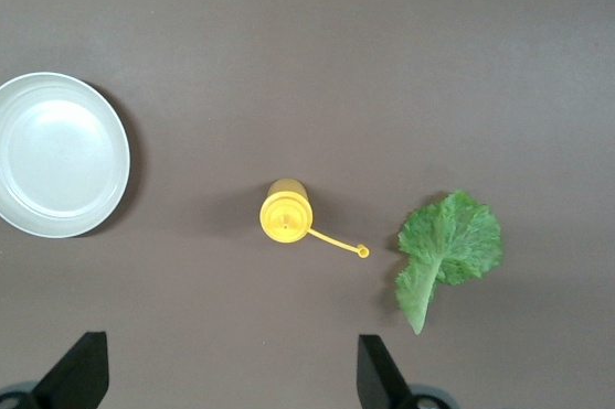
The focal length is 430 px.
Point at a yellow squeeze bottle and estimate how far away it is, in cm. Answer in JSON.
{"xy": [285, 214], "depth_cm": 37.1}
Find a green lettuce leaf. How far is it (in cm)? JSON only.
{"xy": [449, 237], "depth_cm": 49.5}
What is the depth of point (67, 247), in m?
0.55
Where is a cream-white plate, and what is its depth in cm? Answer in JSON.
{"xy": [49, 148], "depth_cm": 52.6}
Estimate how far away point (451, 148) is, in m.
0.50
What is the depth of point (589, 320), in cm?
52.1
